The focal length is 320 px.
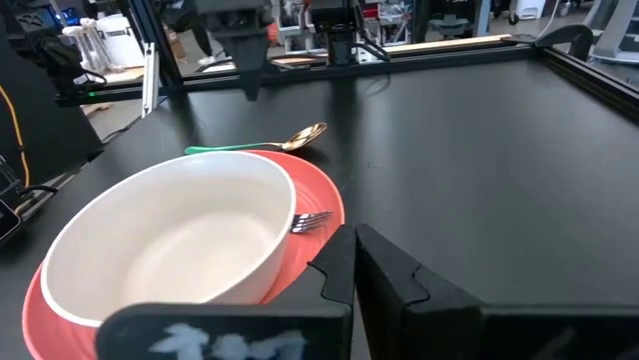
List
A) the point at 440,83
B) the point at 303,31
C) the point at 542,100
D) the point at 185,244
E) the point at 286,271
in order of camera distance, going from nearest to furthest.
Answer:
the point at 286,271 → the point at 185,244 → the point at 542,100 → the point at 440,83 → the point at 303,31

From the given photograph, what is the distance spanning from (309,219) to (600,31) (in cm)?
221.0

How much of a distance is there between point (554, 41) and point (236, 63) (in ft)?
1.887

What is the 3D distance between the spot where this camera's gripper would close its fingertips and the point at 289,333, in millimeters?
75

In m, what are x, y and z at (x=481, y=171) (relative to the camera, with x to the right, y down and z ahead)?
(0.173, -0.011, 0.345)

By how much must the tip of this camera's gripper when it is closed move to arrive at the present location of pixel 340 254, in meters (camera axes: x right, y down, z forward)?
(-0.005, -0.001, -0.029)

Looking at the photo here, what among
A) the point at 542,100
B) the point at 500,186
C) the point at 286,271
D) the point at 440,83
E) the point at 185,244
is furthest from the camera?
the point at 440,83

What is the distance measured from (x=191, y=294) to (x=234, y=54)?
247 mm

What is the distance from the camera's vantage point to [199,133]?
0.503 metres

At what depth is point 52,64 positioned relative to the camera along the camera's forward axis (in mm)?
649

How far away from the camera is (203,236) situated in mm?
294

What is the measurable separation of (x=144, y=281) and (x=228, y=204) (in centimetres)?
9.3

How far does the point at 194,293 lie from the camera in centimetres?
24.6

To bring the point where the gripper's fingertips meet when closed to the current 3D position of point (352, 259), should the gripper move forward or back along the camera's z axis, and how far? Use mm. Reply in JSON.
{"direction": "back", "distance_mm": 32}

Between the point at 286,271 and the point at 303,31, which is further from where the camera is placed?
the point at 303,31

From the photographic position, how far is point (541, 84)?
19.93 inches

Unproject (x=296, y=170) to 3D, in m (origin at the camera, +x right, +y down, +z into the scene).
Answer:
(-0.025, -0.012, 0.339)

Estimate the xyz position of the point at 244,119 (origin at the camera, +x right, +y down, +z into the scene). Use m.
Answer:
(-0.124, -0.101, 0.526)

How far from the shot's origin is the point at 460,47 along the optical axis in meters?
0.661

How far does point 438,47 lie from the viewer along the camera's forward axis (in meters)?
0.671

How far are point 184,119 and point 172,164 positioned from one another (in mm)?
303

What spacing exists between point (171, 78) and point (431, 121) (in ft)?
1.714

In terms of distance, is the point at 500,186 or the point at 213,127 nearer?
the point at 500,186

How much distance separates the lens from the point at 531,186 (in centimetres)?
31.7

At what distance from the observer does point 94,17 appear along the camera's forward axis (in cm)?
337.8

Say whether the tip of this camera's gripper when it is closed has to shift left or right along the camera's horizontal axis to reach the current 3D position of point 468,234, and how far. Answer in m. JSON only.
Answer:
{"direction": "right", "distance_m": 0.117}

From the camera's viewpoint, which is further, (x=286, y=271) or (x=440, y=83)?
(x=440, y=83)
